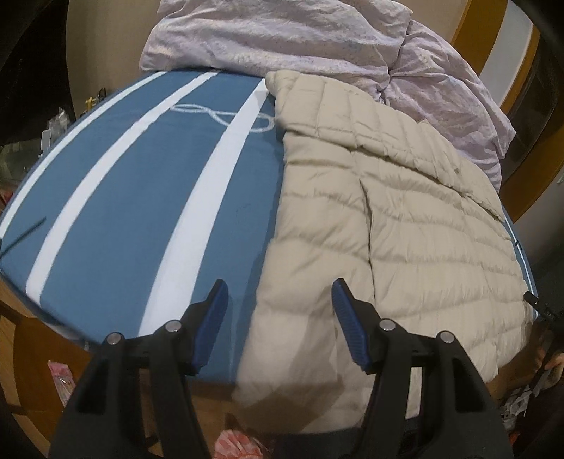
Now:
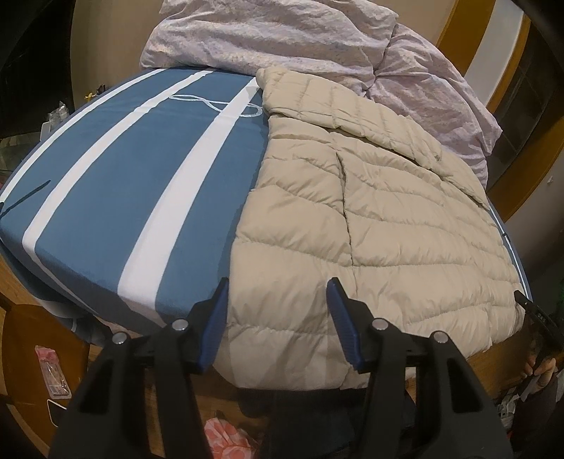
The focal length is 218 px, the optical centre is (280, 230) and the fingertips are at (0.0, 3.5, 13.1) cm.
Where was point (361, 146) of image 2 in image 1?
[384, 167]
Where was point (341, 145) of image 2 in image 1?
[363, 170]
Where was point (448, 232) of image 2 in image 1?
[467, 261]
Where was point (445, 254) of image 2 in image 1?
[464, 292]
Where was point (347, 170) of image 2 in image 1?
[372, 204]
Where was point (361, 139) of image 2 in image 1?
[383, 159]
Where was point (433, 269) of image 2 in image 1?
[453, 312]
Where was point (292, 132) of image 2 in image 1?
[311, 156]
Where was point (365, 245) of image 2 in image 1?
[389, 296]
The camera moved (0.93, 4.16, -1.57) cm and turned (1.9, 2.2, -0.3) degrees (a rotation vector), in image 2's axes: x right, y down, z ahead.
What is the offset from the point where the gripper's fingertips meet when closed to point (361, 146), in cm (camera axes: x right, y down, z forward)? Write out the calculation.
Same point in image 1: (384, 167)
Lens distortion: too large to triangulate
Estimated depth ≈ 24.3 cm
Right of the camera ≈ 10.0 cm
Down from the camera ≈ -10.4 cm
Offset = (right, down, depth) - fingertips = (10.0, -10.4, 24.3) - (0.0, 3.5, 13.1) = (10.0, -13.9, 11.2) cm
Would the fingertips close on that exact spot? no
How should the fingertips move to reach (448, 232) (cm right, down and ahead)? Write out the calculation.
Same point in image 1: (467, 261)
Lens distortion: too large to triangulate
Estimated depth ≈ 19.6 cm
Right of the camera ≈ 19.3 cm
Down from the camera ≈ 0.2 cm
Offset = (right, down, depth) - fingertips = (19.3, 0.2, 19.6) - (0.0, 3.5, 13.1) = (19.3, -3.3, 6.5) cm
Would the fingertips close on that exact spot? no
